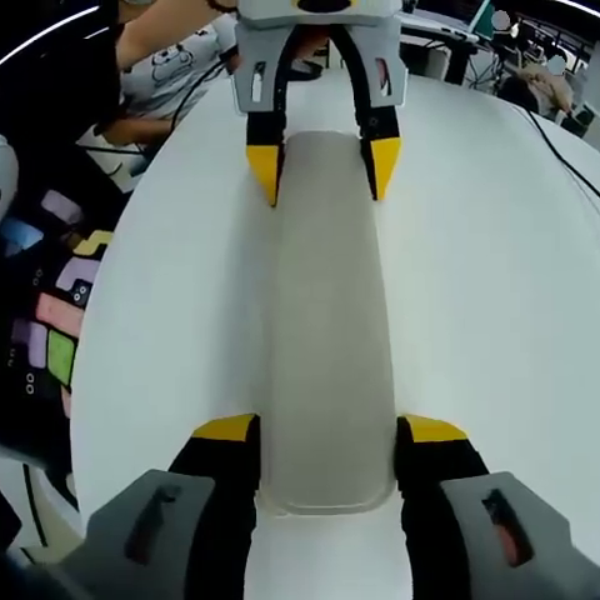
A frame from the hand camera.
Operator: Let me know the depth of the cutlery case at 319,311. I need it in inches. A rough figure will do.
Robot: Around 4 in.
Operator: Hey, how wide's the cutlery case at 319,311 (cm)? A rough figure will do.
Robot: The cutlery case at 319,311: about 5 cm.
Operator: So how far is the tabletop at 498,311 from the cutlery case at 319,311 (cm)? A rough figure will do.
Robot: approx 12 cm
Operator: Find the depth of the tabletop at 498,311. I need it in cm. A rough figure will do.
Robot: About 15 cm from the camera.
